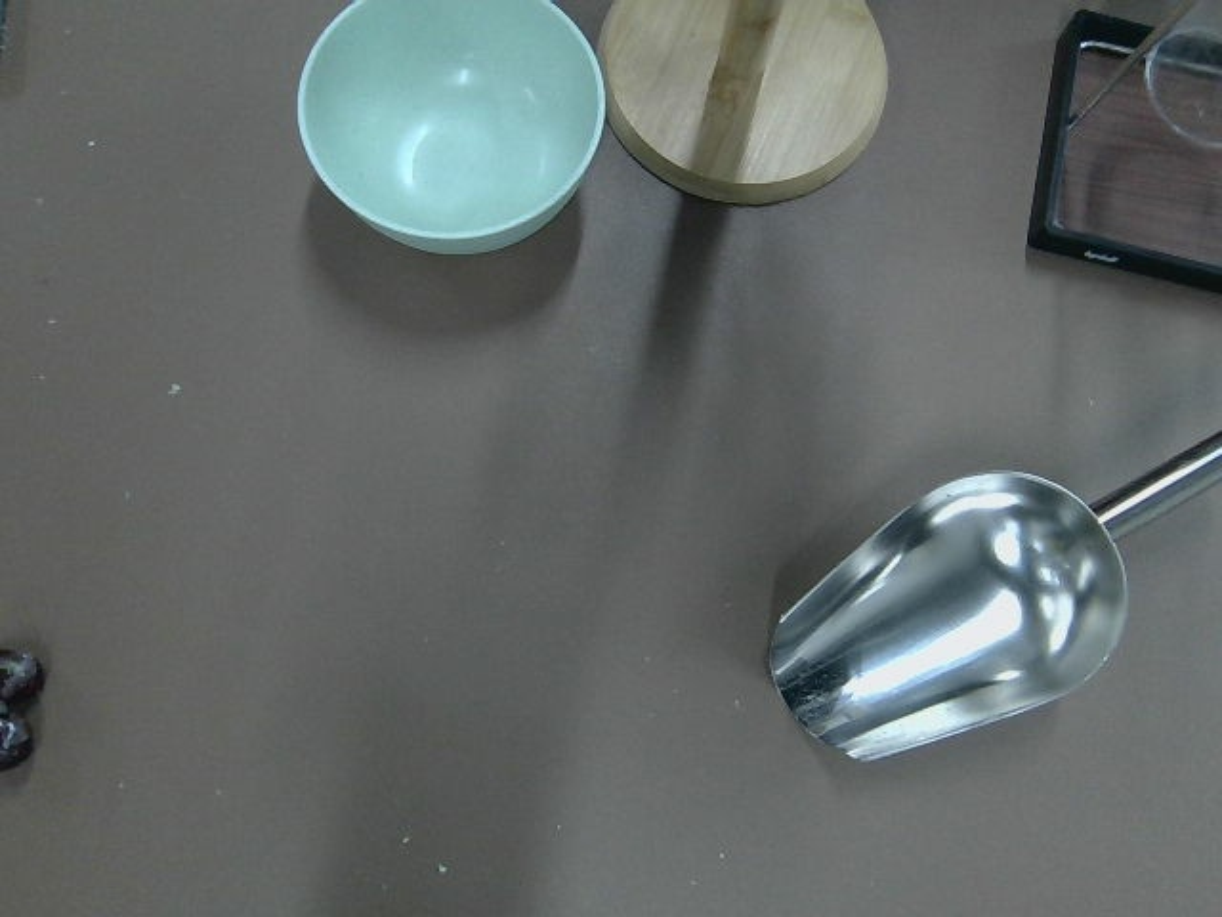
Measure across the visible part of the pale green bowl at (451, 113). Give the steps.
Physical span ≈ 13.1 cm
Edges: (300, 127), (602, 127)
Span in pixels = 602 − 300 = 302 px
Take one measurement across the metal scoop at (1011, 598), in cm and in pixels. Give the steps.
Physical span ≈ 9.6 cm
Edges: (970, 478), (1047, 699)
Span in pixels = √((1047 − 970)² + (699 − 478)²) = 234 px
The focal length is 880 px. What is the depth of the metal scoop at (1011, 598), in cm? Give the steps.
Distance = focal length × physical span / span in pixels = 880 × 9.6 / 234 = 36.1 cm
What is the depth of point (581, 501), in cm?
40.7
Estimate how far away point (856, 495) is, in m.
0.413
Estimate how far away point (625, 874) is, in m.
0.372
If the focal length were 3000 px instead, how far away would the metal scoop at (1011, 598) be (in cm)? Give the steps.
Distance = focal length × physical span / span in pixels = 3000 × 9.6 / 234 = 123.1 cm
